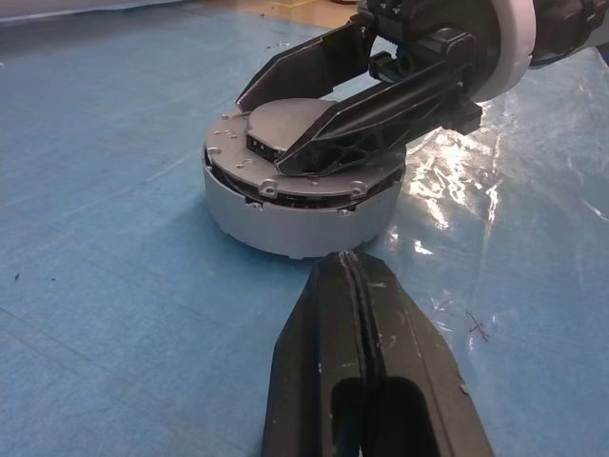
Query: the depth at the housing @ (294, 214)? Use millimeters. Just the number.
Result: 142
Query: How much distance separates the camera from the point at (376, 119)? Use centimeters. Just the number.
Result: 13.1
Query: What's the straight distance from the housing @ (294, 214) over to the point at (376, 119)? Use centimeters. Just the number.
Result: 4.5
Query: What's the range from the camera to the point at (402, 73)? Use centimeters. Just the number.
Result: 16.7
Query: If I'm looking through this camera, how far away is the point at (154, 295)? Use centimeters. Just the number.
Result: 14.8
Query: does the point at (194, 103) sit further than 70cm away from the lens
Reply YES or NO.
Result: NO
